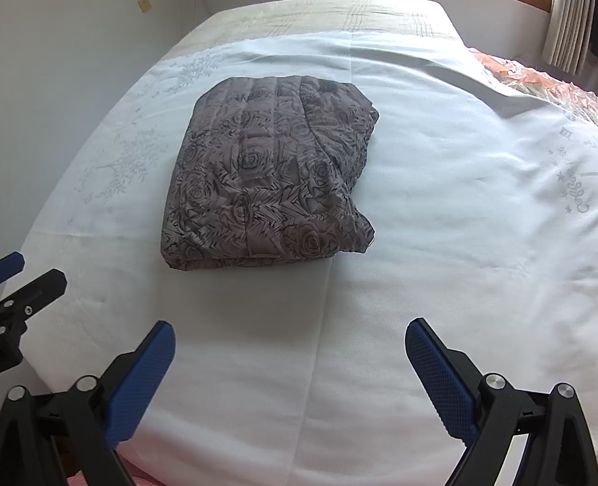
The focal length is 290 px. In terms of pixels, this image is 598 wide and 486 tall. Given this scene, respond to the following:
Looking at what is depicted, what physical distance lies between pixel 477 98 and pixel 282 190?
1.395ft

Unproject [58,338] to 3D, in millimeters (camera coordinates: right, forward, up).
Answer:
(-382, 322, -156)

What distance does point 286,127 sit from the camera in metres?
0.30

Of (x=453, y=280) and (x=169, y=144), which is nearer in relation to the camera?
(x=453, y=280)

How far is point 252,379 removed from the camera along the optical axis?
266mm

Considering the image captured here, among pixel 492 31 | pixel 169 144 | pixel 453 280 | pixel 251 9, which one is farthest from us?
pixel 492 31

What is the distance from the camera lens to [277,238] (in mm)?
268

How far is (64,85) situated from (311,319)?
1445 millimetres

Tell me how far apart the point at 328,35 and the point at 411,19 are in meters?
0.31

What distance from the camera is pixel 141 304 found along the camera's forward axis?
0.33m

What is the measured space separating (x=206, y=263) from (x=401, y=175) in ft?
0.87

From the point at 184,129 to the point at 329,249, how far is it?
1.338ft

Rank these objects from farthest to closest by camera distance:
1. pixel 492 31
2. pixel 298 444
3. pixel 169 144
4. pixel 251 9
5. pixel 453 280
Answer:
pixel 492 31, pixel 251 9, pixel 169 144, pixel 453 280, pixel 298 444

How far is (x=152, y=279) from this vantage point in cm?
34.5

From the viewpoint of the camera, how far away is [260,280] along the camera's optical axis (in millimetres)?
318

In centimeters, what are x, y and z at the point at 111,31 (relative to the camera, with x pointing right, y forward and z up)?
(-93.8, 92.8, 107.2)

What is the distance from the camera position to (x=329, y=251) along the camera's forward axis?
268 mm

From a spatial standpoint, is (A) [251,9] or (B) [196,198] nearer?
(B) [196,198]

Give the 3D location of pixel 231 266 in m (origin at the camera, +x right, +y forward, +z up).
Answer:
(-0.079, 0.333, -0.027)

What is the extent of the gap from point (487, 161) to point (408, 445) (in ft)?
1.23

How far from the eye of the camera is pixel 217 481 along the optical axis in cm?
21.0

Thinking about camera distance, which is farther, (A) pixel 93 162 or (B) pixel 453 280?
(A) pixel 93 162

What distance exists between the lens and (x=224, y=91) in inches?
14.69
